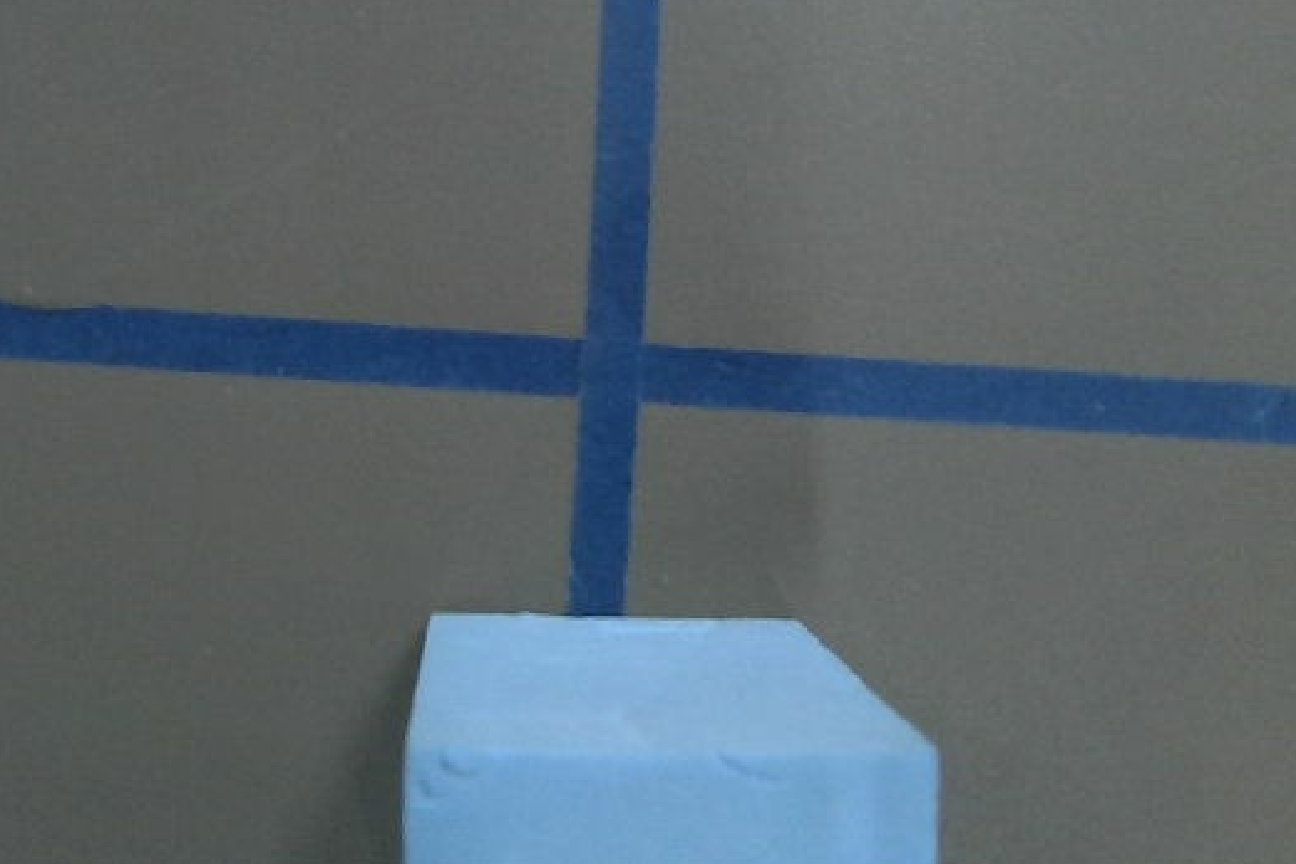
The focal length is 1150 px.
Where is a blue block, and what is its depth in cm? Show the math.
Pixel: (589, 756)
Edges: (408, 757), (934, 757)
Size in the image = 934 − 408 = 526 px
Real size ≈ 6.0 cm
Distance = focal length × real size / size in the image = 1150 × 6.0 / 526 = 13.1 cm
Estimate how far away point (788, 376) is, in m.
0.190
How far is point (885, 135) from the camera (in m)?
0.192
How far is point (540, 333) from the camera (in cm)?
19.0
